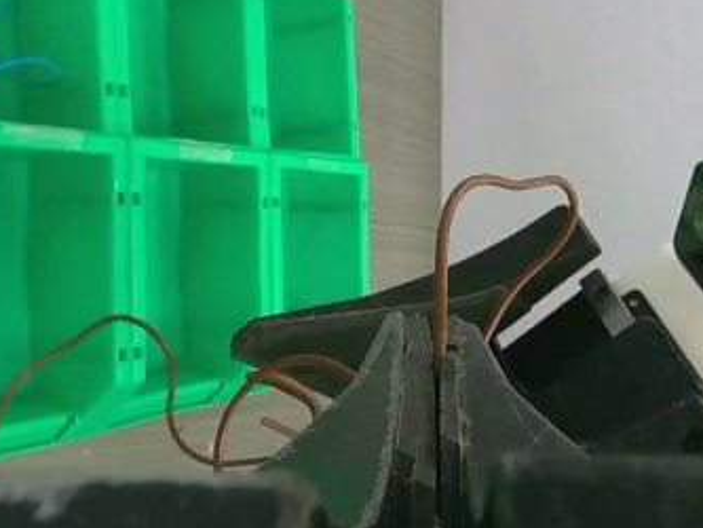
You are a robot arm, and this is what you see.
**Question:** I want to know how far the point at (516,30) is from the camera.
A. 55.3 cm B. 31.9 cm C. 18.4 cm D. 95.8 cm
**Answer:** D

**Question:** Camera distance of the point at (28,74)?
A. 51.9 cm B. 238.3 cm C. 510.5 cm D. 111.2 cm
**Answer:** A

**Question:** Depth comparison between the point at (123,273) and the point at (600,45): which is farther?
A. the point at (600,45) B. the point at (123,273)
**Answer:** A

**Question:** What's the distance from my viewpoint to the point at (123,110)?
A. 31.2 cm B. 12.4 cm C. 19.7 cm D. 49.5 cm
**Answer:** D

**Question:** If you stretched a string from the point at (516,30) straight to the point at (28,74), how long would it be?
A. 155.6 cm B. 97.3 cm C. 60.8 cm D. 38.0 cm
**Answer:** C

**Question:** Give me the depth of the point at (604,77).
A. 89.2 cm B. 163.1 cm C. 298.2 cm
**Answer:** A

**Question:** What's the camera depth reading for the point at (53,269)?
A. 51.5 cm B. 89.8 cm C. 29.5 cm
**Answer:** A

